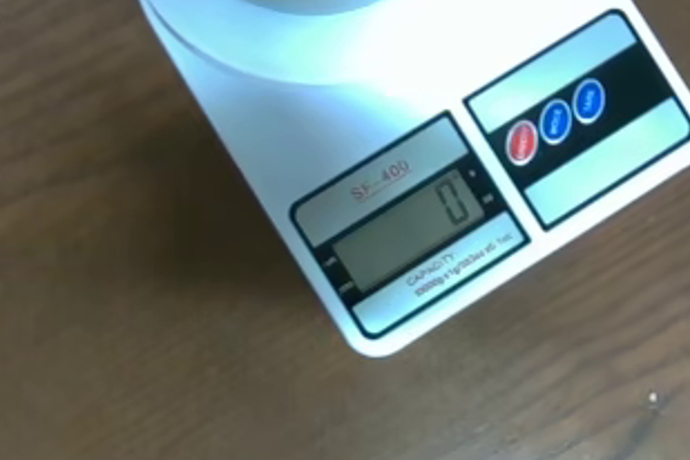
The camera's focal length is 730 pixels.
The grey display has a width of 2.0 centimetres.
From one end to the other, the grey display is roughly 5.1 centimetres.
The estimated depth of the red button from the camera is 25.7 centimetres.
